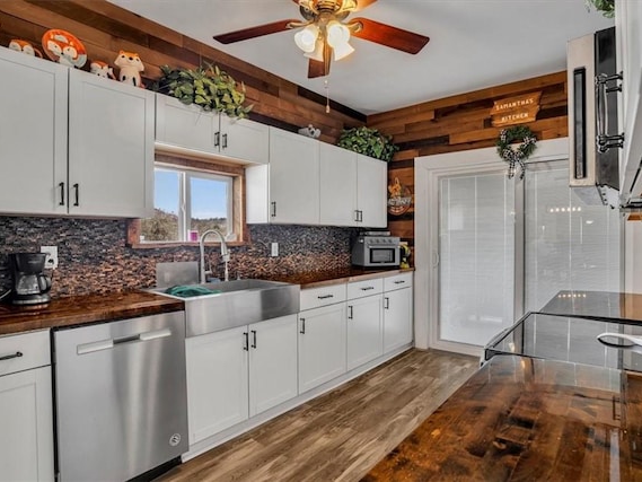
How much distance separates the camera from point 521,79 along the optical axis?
3659mm

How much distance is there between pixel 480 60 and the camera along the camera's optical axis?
3.26 m

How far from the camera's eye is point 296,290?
2.83 m

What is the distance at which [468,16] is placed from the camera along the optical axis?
2582 millimetres

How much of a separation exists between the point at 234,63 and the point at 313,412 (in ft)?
9.29

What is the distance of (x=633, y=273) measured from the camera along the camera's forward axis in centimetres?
317

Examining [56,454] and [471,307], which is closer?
[56,454]

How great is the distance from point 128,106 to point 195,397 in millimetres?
1721

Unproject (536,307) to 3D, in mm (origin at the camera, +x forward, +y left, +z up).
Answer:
(3745, -2084, -643)

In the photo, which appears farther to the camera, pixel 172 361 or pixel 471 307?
pixel 471 307

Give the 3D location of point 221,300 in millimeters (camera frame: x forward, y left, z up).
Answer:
(2339, 599, -361)

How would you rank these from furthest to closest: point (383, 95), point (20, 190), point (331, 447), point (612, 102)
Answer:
point (383, 95) → point (331, 447) → point (20, 190) → point (612, 102)

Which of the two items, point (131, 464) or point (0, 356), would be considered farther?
point (131, 464)

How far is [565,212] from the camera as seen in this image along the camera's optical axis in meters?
3.60

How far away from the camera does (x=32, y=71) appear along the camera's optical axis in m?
1.87

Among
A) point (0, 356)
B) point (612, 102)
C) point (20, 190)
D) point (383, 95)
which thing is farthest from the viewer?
point (383, 95)

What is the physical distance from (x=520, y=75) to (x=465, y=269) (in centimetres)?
196

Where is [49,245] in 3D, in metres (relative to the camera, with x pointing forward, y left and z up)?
(2.18, 1.53, -0.03)

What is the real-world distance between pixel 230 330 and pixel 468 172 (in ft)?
9.76

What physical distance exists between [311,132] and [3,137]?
232 cm

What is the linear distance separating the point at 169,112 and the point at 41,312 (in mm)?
1342

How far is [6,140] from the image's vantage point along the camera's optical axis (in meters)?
1.80

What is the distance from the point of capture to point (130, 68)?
2.36 m
